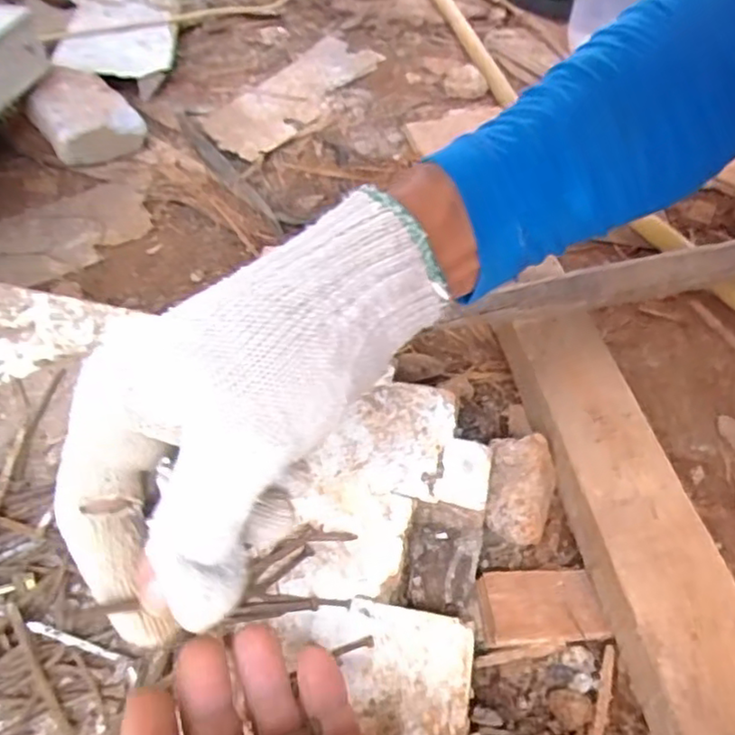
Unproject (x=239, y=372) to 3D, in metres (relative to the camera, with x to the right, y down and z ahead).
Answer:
(-0.039, 0.002, 0.198)

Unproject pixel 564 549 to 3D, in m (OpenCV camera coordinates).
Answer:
(0.111, 0.103, 0.364)

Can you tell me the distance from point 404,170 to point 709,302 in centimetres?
29.4

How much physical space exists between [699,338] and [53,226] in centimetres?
51.2

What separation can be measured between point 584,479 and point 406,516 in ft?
0.33

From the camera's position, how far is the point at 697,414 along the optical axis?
41.4 centimetres

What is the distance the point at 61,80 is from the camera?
0.58 metres

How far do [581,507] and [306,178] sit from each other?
1.313 ft

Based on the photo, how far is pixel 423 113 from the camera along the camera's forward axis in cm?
67.6

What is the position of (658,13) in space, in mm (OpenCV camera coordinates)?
(122, -149, 271)

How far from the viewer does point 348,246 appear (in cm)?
21.4

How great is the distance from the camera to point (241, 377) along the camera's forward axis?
0.651 feet

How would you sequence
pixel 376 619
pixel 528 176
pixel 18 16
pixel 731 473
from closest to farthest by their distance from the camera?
pixel 528 176, pixel 376 619, pixel 731 473, pixel 18 16

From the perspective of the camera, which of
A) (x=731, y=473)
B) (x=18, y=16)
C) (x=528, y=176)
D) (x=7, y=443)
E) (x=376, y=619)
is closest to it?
(x=528, y=176)

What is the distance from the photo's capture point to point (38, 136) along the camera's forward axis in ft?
1.91

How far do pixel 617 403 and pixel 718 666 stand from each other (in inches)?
5.86

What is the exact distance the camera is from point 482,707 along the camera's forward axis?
0.32 meters

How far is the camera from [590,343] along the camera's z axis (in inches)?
16.64

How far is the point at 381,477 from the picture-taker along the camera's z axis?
1.116 feet

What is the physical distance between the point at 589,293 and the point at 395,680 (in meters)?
0.26

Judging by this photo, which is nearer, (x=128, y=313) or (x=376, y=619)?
(x=376, y=619)

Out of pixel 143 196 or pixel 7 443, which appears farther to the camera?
pixel 143 196

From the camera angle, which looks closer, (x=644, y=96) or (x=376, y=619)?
(x=644, y=96)
